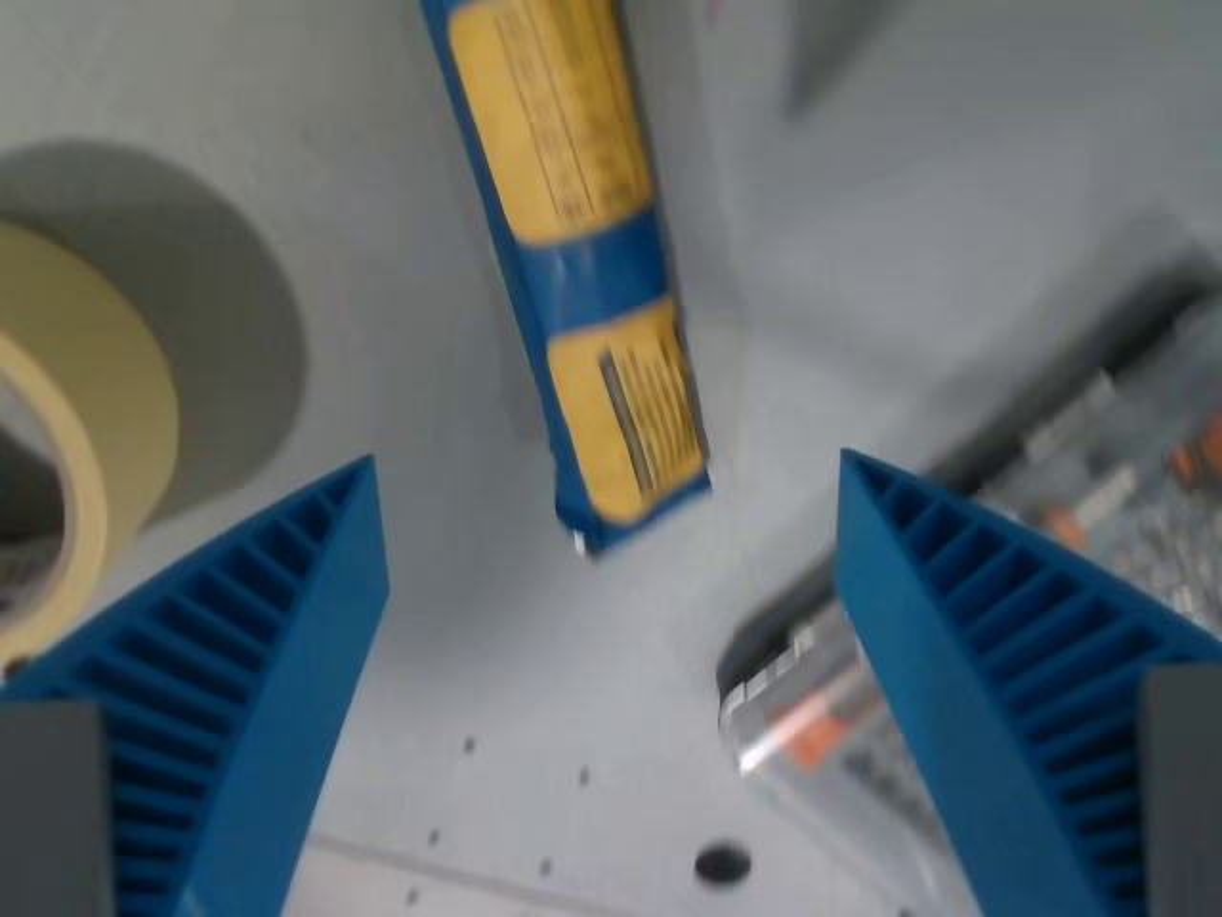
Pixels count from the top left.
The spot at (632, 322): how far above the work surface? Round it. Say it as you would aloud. one inch
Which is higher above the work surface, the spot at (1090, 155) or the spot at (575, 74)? the spot at (575, 74)
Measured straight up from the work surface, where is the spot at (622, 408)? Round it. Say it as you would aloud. one inch
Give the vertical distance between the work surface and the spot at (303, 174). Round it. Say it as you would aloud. zero inches
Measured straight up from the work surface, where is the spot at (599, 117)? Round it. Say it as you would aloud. one inch
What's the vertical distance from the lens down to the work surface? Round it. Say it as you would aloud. eleven inches
